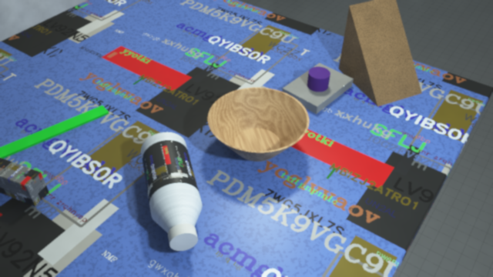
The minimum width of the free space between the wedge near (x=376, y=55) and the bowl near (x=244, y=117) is 14.4 cm.
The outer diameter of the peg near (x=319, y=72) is 3.3 cm.
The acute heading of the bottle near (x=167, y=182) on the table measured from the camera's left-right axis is 75 degrees.
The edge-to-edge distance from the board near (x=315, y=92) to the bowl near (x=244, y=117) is 5.9 cm.
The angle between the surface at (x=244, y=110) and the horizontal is 55 degrees.
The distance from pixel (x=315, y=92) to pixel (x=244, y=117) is 12.6 cm.
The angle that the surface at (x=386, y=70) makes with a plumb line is 44 degrees.
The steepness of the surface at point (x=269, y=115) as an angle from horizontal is 54 degrees.
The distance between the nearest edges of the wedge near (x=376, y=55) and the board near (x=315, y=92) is 0.6 cm.
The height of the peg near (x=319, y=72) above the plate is 2.4 cm.
